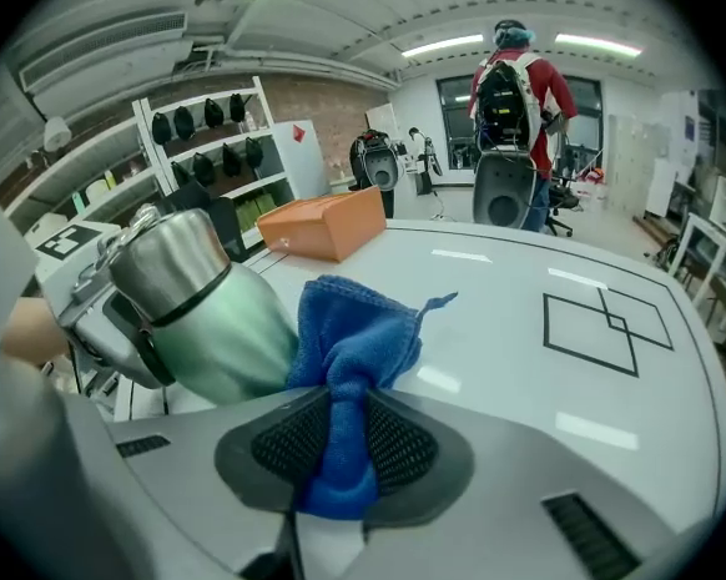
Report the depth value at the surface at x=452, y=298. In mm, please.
175 mm
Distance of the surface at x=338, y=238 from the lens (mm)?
272 mm
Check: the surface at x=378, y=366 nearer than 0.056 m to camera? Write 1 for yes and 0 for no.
0
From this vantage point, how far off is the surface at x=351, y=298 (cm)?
11.9 cm
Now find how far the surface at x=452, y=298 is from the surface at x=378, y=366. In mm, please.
112 mm
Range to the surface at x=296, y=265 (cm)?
32.3 cm
